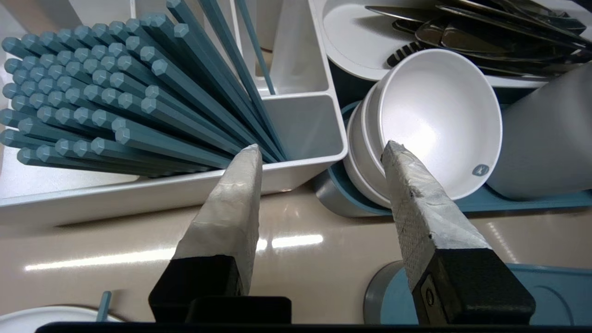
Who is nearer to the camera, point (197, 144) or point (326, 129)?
point (197, 144)
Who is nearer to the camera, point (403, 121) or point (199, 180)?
point (199, 180)
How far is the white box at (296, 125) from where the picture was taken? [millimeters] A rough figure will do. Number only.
260
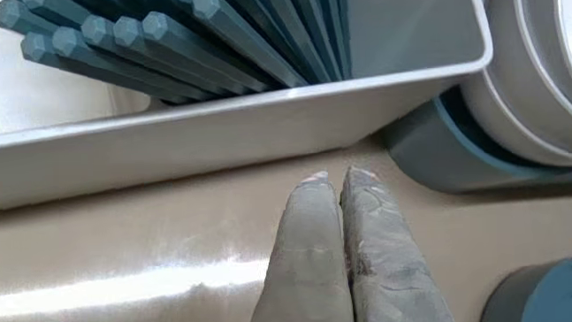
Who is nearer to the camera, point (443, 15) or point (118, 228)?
point (443, 15)
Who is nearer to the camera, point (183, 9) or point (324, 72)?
point (183, 9)
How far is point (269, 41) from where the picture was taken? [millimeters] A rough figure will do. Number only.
193
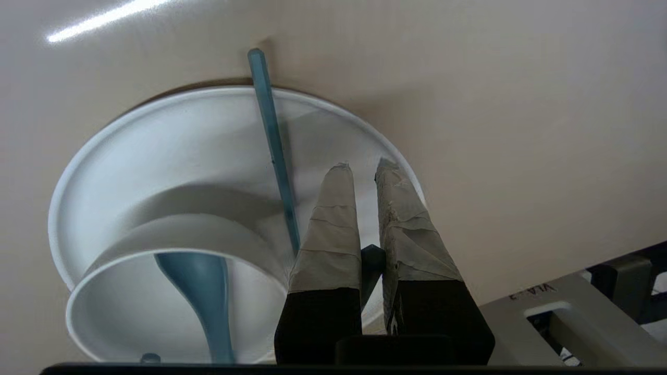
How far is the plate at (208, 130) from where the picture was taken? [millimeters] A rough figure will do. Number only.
178
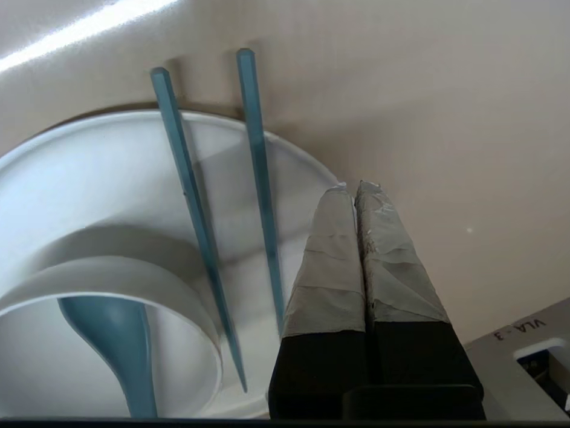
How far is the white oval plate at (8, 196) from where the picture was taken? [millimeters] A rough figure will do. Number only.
195
